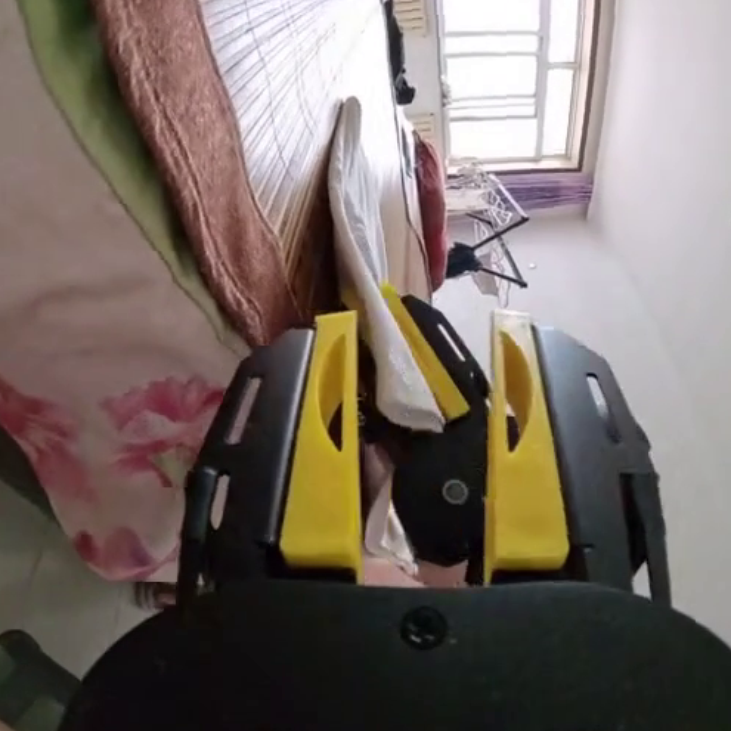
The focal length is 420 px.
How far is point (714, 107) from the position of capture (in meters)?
2.26

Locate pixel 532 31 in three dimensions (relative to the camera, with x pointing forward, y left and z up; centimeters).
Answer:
(356.0, -185.7, 385.3)

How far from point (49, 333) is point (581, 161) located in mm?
5944

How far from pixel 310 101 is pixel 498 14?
5003 millimetres

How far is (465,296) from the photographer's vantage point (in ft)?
15.70

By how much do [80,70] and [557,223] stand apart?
5.98 meters

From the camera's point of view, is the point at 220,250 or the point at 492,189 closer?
the point at 220,250

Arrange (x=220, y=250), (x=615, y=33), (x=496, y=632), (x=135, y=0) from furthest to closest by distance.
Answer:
(x=615, y=33), (x=220, y=250), (x=135, y=0), (x=496, y=632)

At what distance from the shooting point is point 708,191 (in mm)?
2671

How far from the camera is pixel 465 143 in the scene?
4.80 meters

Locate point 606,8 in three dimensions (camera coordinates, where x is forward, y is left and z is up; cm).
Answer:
(303.5, -263.5, 400.3)

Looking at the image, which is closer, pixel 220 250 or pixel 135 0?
pixel 135 0

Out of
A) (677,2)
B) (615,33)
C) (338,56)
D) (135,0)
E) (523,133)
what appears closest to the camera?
(135,0)

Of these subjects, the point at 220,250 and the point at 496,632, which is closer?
the point at 496,632

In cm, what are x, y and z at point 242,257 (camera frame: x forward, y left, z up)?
(23.1, 7.2, 6.0)

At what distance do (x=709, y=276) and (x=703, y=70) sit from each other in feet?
6.29

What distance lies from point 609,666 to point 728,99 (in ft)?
13.52

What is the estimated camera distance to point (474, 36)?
12.137 feet

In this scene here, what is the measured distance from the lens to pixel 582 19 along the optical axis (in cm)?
331.5

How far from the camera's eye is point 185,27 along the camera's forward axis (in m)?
0.15

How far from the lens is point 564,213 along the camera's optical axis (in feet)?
16.72

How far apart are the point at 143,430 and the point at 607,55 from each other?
5704 millimetres

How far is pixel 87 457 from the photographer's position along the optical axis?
0.24 metres
